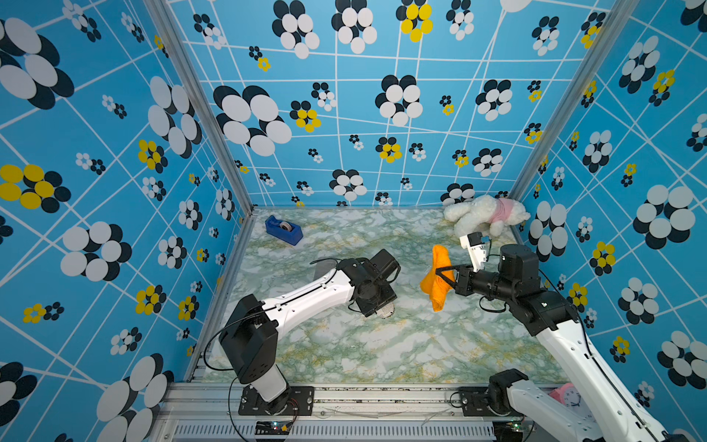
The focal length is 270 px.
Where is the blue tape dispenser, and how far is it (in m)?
(291, 234), 1.072 m
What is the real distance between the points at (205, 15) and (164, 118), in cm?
29.7
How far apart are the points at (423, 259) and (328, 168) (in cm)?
52.6
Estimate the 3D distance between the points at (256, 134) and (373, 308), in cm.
74.9
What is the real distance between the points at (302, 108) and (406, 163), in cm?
44.8
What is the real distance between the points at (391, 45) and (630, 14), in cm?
60.8
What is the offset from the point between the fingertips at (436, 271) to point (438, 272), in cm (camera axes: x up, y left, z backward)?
-0.1, -0.2, 1.2
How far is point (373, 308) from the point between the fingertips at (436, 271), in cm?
19.4
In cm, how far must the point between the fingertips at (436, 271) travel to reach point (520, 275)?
21.3
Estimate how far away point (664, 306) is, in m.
0.623
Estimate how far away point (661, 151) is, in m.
0.629
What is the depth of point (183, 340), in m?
0.837
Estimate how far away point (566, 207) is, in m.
0.922
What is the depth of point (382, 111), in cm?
93.9
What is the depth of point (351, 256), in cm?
106.2
